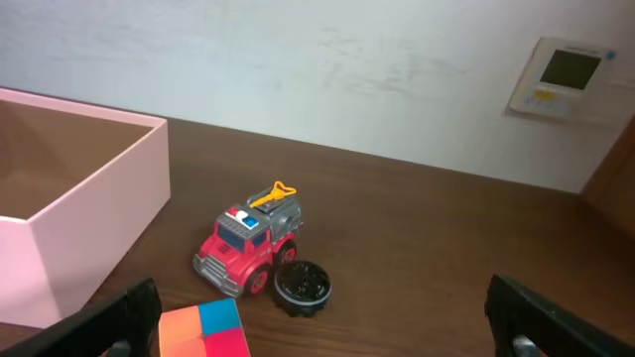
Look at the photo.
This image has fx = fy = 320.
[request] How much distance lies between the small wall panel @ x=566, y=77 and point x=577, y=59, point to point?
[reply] 3.0cm
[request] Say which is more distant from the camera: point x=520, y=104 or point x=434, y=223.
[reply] Point x=520, y=104
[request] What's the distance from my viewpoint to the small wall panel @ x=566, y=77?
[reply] 52.0cm
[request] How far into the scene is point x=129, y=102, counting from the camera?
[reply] 60.7cm
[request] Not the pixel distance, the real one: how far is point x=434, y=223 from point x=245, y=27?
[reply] 43.3cm
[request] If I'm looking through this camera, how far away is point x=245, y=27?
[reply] 53.5cm
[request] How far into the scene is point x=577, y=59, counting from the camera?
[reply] 50.4cm
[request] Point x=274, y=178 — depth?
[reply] 48.7cm
